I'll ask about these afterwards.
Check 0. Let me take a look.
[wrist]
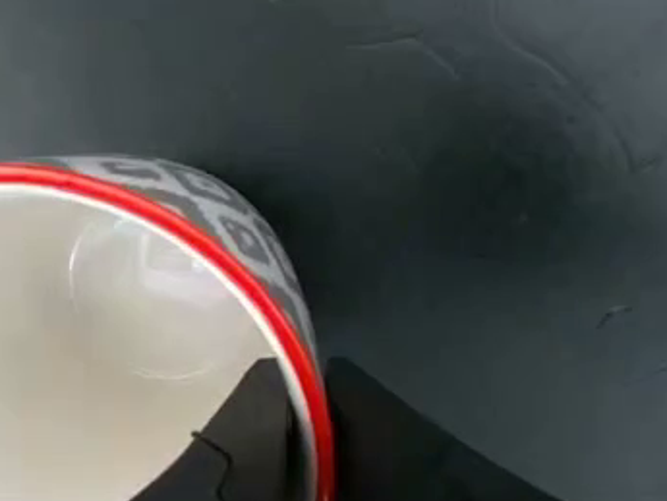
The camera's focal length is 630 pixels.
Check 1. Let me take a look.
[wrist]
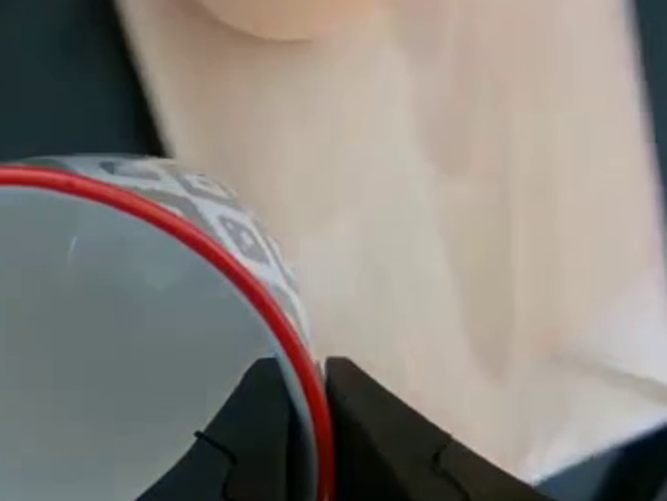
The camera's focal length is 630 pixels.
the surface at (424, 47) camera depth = 245 millimeters
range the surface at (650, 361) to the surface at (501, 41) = 156 millimeters
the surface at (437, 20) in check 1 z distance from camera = 247 millimeters
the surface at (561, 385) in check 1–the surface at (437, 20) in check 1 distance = 160 millimeters
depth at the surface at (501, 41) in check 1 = 257 millimeters
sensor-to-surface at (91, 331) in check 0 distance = 152 millimeters
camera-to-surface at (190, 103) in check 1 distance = 215 millimeters
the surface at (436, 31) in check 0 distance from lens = 165 millimeters
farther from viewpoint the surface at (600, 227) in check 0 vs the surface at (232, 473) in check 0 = The surface at (600, 227) in check 0
